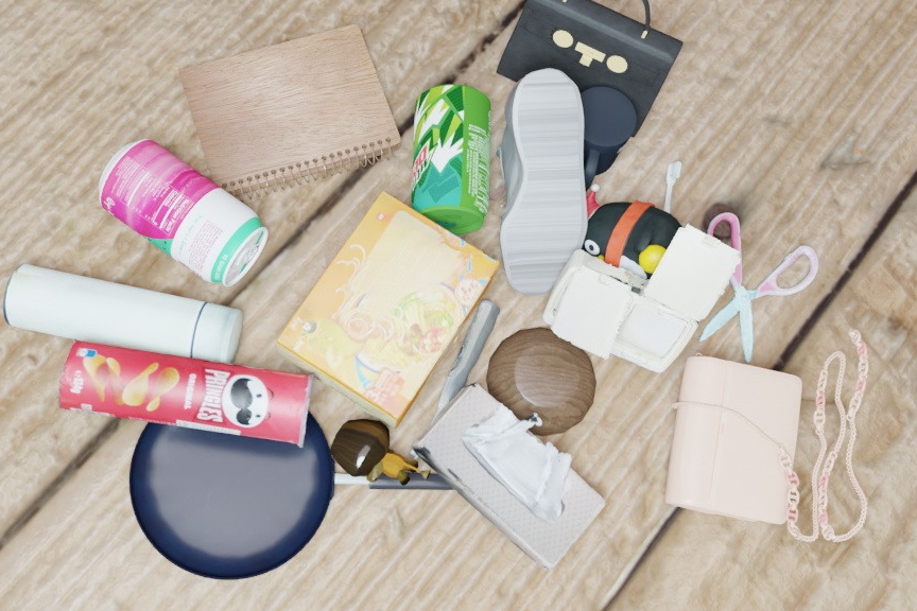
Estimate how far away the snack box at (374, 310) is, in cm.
99.6
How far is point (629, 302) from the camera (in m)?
0.891
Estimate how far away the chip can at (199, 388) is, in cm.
93.9
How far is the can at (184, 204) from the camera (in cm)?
100.9
